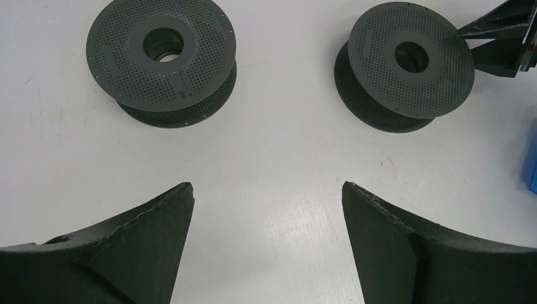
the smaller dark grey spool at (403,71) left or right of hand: right
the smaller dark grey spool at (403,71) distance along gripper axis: 27.2cm
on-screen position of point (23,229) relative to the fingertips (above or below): below
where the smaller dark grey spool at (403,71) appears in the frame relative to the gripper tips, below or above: above
